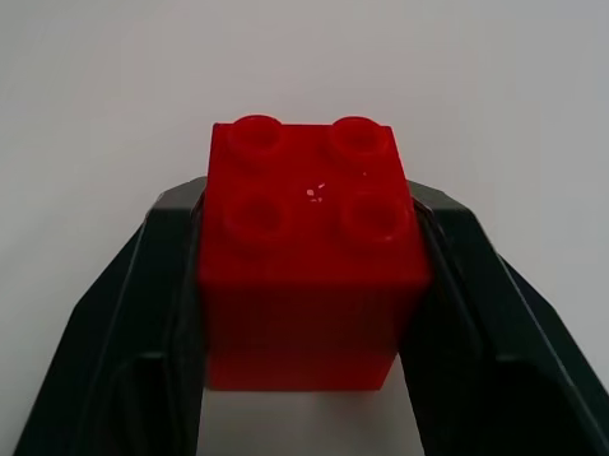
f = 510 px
Depth to the red cube at (315, 270), please.
The camera is 66 mm from the red cube at (315, 270).
Quick question, how long is the red cube at (315, 270)?
46 mm, roughly.
narrower than 80 mm, the red cube at (315, 270)? Return a boolean.
true
